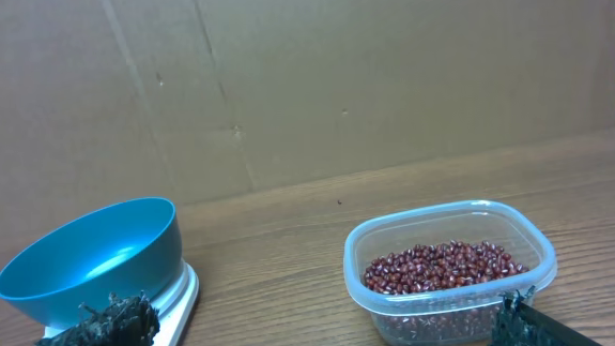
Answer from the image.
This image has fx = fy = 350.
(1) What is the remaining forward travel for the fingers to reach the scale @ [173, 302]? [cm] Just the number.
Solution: 20
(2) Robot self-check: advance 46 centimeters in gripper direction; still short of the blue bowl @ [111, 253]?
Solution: No
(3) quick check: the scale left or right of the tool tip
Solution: left
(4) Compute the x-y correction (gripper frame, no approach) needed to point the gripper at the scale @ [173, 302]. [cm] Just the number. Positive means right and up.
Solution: (-16, -19)
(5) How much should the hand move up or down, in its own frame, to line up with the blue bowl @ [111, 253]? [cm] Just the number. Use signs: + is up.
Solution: -18
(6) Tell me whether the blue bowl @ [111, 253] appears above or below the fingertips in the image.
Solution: Above
